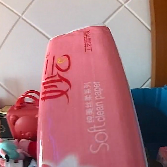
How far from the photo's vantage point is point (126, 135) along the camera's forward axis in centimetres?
6.3

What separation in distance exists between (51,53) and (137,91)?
59.1 centimetres

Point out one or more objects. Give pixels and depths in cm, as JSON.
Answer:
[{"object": "pink tissue pack", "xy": [89, 137], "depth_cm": 6.5}]

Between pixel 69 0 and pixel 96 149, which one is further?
pixel 69 0

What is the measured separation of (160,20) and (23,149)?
943mm

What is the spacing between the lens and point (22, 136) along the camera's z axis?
27.78 inches

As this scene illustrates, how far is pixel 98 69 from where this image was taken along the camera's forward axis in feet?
0.274

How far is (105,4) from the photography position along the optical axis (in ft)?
2.521

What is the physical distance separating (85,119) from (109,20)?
82.6cm

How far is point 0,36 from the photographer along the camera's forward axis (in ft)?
2.710

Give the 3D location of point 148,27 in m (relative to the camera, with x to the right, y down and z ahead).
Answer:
(0.363, -0.347, 0.784)

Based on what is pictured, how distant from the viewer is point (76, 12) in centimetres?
78.7

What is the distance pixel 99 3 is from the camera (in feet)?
2.523

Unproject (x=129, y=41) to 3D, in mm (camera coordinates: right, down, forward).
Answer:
(254, -247, 812)

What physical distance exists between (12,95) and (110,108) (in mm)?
974

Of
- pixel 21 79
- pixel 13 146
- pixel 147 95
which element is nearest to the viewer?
pixel 13 146

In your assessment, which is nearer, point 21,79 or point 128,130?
point 128,130

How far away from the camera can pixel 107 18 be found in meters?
0.788
